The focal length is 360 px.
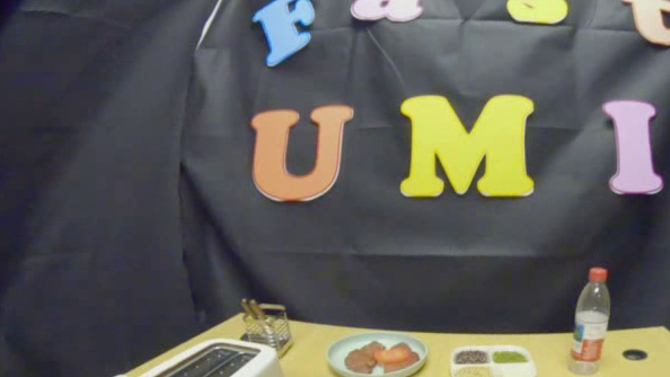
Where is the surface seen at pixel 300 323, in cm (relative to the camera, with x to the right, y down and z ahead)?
(-10.9, 37.4, 86.5)

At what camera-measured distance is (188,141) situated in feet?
3.779

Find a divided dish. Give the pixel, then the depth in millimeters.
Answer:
(493,365), 543 millimeters

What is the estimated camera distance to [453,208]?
0.910 m

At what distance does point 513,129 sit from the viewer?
0.877 meters

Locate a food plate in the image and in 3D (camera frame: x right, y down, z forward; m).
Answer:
(378, 358), at (0.059, 0.362, 0.618)

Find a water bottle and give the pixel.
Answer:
(591,322)

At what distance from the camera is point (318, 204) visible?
102.4 cm

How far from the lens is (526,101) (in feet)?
2.858

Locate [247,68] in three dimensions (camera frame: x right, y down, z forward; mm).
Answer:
(-348, -474, 1196)

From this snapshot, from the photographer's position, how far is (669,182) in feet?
2.243

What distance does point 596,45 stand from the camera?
2.624 feet

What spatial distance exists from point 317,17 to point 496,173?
86.3cm

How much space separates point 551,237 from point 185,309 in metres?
1.131

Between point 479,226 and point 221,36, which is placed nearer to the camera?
point 479,226

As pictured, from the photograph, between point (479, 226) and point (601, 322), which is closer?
point (601, 322)

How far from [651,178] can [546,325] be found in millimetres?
567

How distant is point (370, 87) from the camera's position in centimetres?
102.8

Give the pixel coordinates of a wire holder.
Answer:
(266, 325)

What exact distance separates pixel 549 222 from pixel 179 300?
1139 mm

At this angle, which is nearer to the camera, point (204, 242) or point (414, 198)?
point (414, 198)
